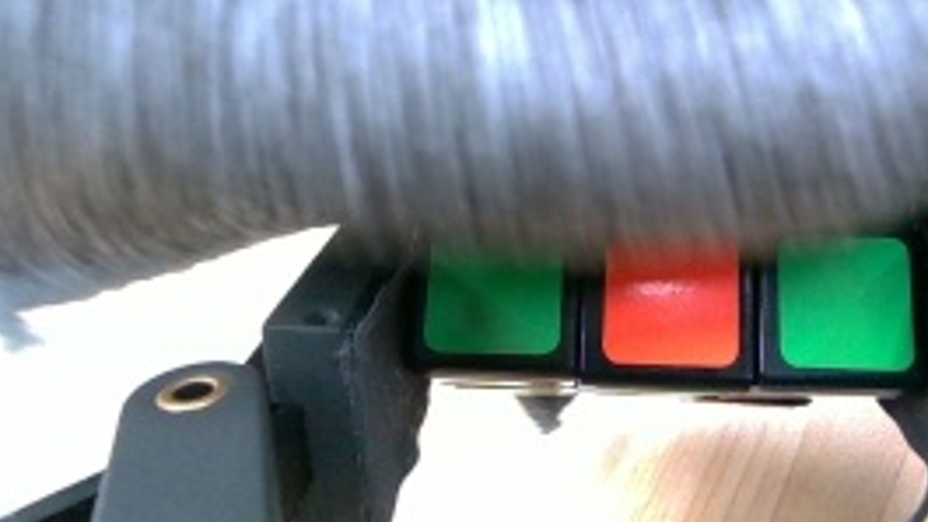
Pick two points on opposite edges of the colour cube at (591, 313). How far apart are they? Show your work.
Physical size ≈ 5.7 cm
Edge pixels: (414, 313), (919, 313)
Apparent size = 919 - 414 = 505 px
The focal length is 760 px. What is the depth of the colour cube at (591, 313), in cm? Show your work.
Distance = focal length × physical size / apparent size = 760 × 5.7 / 505 = 8.6 cm
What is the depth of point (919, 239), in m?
0.087
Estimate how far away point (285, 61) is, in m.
0.076
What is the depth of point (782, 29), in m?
0.075
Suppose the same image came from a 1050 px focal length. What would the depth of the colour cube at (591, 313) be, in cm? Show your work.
Distance = focal length × physical size / apparent size = 1050 × 5.7 / 505 = 11.9 cm
